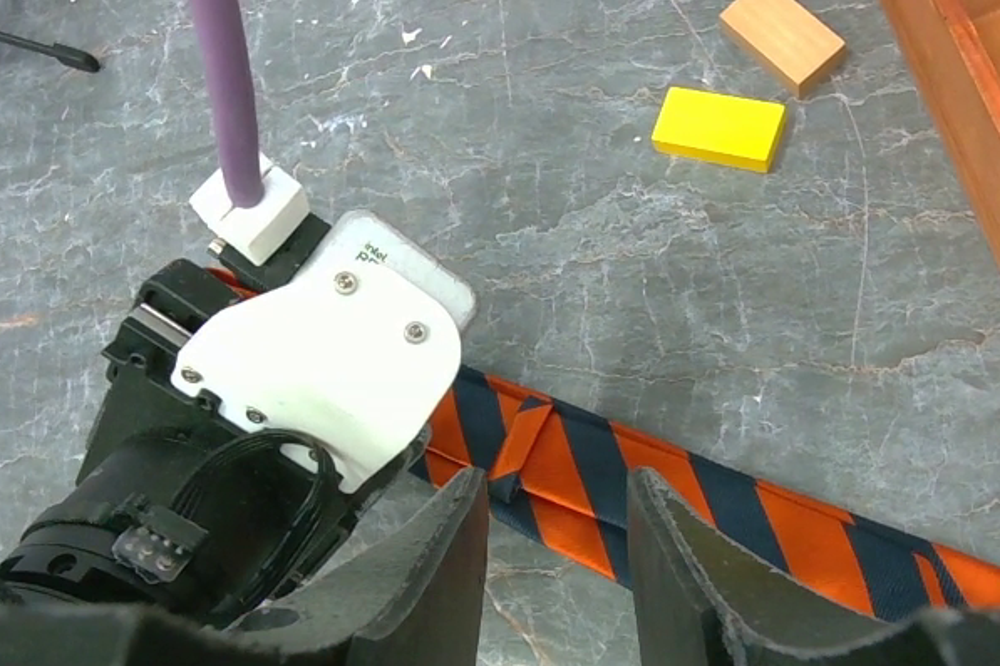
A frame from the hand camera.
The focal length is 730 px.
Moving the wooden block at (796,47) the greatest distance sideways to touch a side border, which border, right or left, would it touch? left
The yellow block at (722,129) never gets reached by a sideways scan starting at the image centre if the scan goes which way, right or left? left
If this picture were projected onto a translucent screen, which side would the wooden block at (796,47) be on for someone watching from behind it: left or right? left
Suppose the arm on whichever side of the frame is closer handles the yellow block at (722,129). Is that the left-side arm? no
